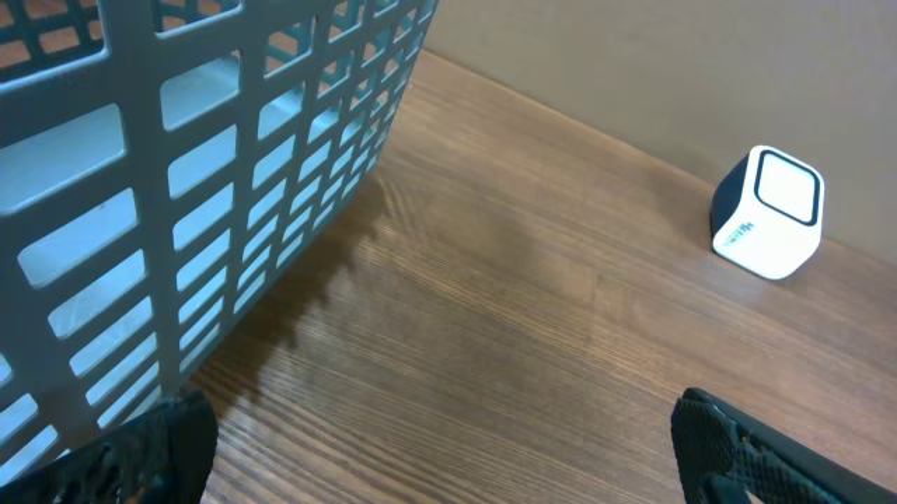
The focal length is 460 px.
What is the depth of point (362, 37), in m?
0.185
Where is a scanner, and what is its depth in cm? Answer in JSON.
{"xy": [767, 214], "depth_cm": 45.9}
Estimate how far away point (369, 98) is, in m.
0.240
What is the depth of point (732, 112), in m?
0.555
